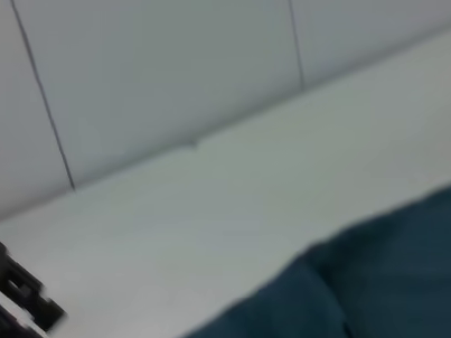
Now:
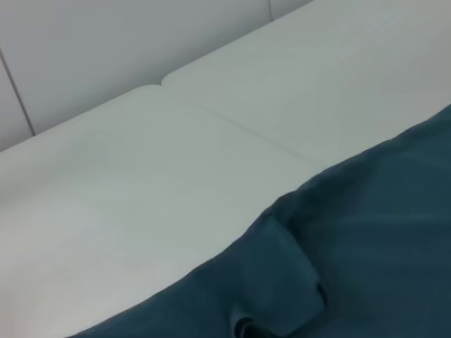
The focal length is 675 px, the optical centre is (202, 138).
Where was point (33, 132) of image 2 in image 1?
[73, 188]
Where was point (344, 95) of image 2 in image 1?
[372, 159]
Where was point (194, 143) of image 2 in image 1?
[226, 198]
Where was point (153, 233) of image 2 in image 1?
[185, 277]
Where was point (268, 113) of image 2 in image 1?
[298, 173]
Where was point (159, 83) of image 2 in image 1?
[193, 144]
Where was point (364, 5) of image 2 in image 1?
[392, 79]
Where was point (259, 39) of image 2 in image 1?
[290, 108]
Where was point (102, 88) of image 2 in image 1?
[140, 148]
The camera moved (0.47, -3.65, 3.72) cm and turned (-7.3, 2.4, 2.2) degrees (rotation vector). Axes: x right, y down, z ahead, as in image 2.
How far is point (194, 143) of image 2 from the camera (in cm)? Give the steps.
In image 1: (226, 198)
Lens distortion: small
With the camera's turn undone = (226, 198) rotated by (7.3, -2.4, -2.2) degrees = (198, 111)
Parallax in y = 111 − 143 = -32 px
Pixels from centre = 111 − 138 = -27 px
Depth = (focal length × move down − pixels from centre × move ahead) ÷ parallax = (675 × (-3.65) − (-27) × 3.72) ÷ (-32) = (-2463.75 − (-100.44)) ÷ (-32) = -2363.31 ÷ (-32) = 73.9 cm
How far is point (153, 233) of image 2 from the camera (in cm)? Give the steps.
In image 1: (185, 277)
Lens distortion: small
With the camera's turn undone = (185, 277) rotated by (7.3, -2.4, -2.2) degrees = (161, 190)
Parallax in y = 190 − 233 = -43 px
Pixels from centre = 190 − 138 = 52 px
Depth = (focal length × move down − pixels from centre × move ahead) ÷ parallax = (675 × (-3.65) − 52 × 3.72) ÷ (-43) = (-2463.75 − 193.44) ÷ (-43) = -2657.19 ÷ (-43) = 61.8 cm
